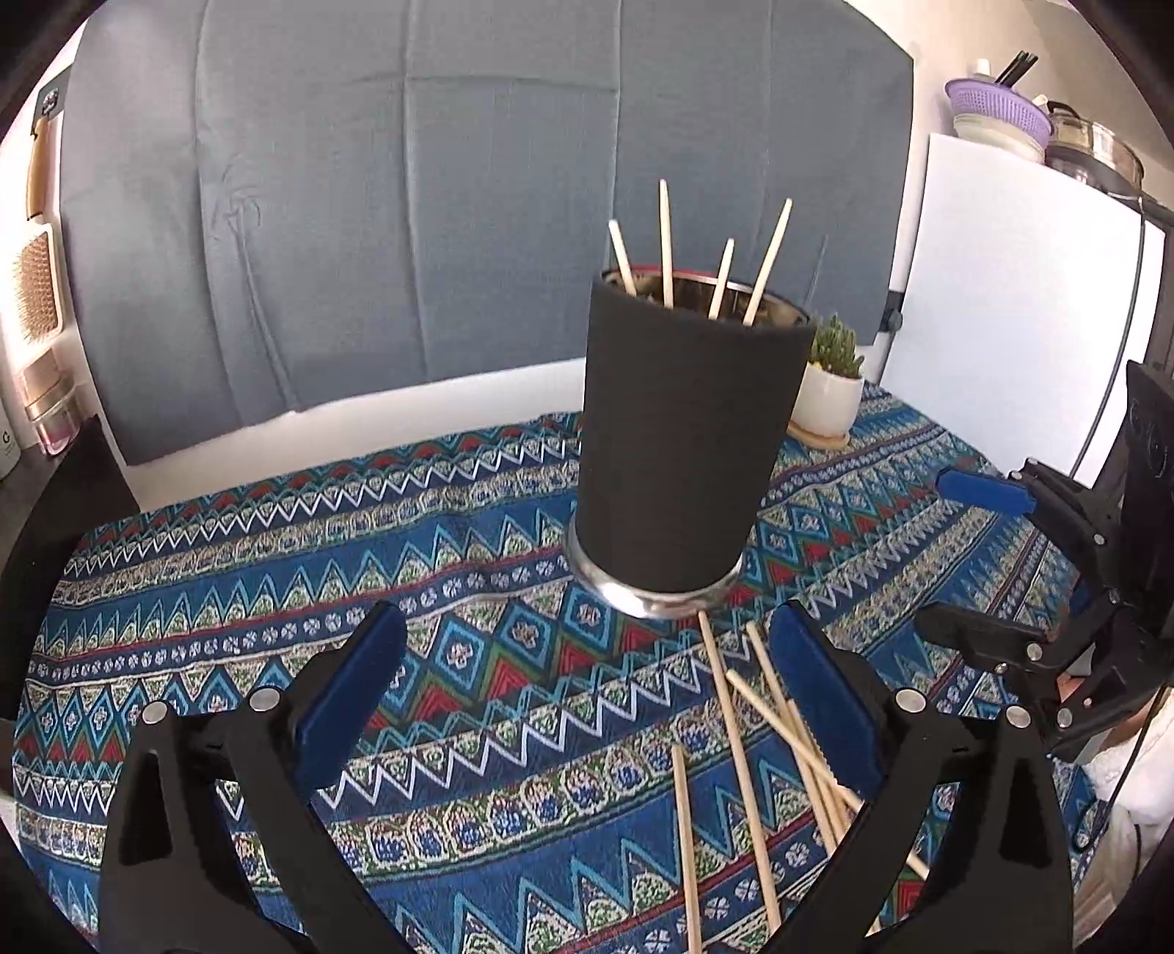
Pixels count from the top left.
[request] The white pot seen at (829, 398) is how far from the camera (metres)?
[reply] Around 0.375 metres.
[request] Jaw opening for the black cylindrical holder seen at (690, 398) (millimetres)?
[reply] Around 93 millimetres.
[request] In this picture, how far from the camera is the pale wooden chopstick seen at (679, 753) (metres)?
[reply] Around 0.172 metres.
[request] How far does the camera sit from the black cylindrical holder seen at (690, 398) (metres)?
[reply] Around 0.171 metres.
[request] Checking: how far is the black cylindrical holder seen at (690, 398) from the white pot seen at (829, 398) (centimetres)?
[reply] Around 28.0 centimetres.
